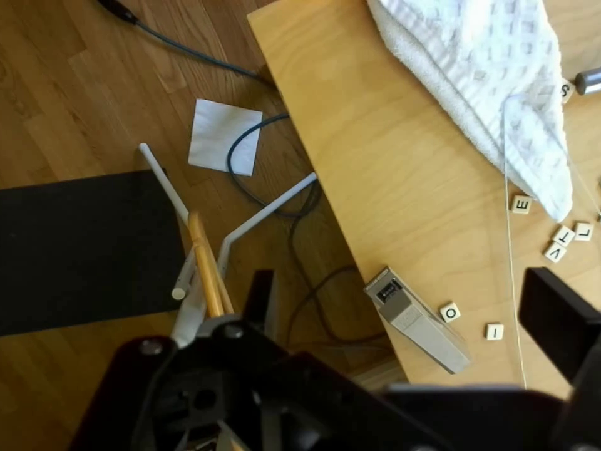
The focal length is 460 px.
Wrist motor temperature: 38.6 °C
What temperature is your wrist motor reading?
My wrist motor is reading 38.6 °C.

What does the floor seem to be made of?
The floor seems to be made of wood.

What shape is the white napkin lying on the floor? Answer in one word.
Square

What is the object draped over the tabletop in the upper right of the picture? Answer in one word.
Towel

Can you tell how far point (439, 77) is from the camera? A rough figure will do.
41 centimetres

